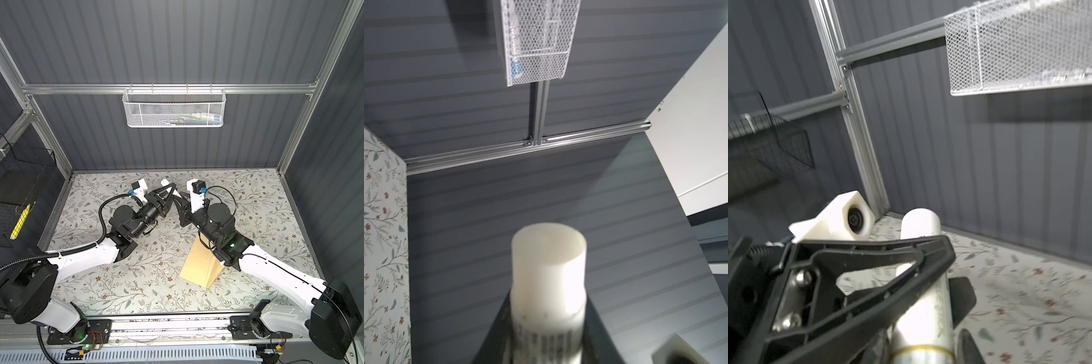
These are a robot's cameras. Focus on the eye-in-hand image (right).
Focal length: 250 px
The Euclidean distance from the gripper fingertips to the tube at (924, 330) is 0.6 cm.
